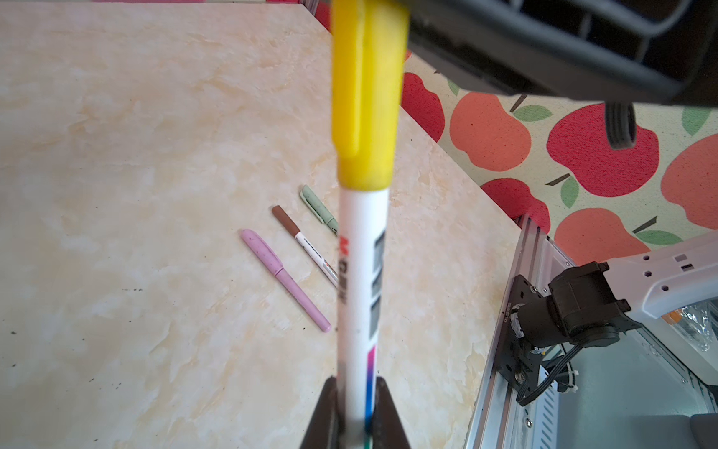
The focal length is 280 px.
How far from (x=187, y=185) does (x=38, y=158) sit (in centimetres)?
12.1

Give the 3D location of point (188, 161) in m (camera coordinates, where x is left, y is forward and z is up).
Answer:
(0.201, 0.327, 0.069)

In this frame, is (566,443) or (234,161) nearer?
(234,161)

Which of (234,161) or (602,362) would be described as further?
(602,362)

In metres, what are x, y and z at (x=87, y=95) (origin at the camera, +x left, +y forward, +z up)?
(0.303, 0.309, 0.134)

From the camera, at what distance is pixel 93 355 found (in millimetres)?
209

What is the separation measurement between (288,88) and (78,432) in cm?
46.7

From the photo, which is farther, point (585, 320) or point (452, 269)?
point (452, 269)

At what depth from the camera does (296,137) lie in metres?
0.434

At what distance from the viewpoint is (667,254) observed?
0.315m

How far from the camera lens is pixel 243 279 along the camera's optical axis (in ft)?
0.951

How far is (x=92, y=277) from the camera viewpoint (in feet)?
0.760

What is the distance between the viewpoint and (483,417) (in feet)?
1.133

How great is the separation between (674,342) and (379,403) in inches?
37.93

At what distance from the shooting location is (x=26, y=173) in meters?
0.246

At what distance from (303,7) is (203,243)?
61.8 cm

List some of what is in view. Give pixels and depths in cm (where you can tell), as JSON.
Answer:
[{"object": "yellow cap", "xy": [364, 92]}, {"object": "white pen", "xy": [360, 288], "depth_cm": 5.9}]

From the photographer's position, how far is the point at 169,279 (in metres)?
0.258
